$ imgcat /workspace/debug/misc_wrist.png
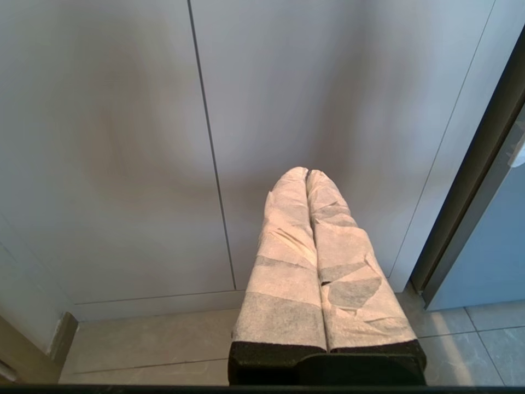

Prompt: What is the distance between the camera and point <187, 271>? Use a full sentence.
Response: The camera sees point <187, 271> at a depth of 92.0 cm.

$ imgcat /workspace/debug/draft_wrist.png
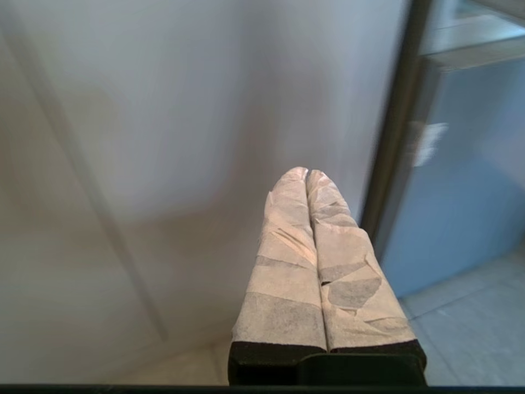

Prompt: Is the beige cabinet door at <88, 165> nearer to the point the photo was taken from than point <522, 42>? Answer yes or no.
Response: Yes.

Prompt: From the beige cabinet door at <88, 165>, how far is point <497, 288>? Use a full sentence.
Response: As the crow flies, the beige cabinet door at <88, 165> to point <497, 288> is 121.5 cm.

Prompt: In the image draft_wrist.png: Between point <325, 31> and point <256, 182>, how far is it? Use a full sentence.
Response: The estimated distance from point <325, 31> to point <256, 182> is 27.7 cm.

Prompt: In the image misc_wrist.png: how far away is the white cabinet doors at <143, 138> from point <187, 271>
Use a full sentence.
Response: Taking depth into account, point <187, 271> and the white cabinet doors at <143, 138> are 41.0 cm apart.

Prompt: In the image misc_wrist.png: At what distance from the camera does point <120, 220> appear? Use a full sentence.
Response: The depth at point <120, 220> is 76.3 cm.

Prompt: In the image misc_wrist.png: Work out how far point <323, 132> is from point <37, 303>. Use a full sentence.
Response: Measured point to point, point <323, 132> and point <37, 303> are 75.4 cm apart.

